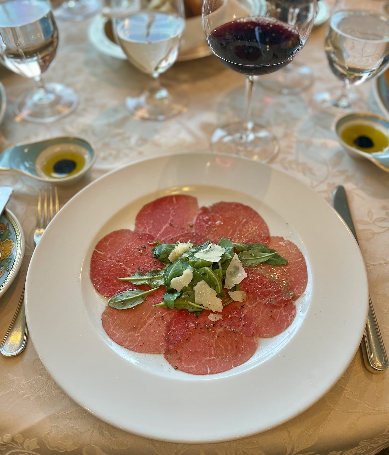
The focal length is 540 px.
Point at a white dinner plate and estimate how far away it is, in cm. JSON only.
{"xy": [148, 374], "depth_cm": 44.3}
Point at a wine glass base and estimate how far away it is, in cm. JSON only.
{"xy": [245, 141], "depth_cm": 66.2}
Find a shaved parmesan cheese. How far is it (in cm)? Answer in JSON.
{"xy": [234, 273], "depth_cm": 48.4}
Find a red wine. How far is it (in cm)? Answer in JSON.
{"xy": [255, 44], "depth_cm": 53.3}
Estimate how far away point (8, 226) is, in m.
0.540
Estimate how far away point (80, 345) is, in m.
0.455
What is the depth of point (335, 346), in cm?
44.5
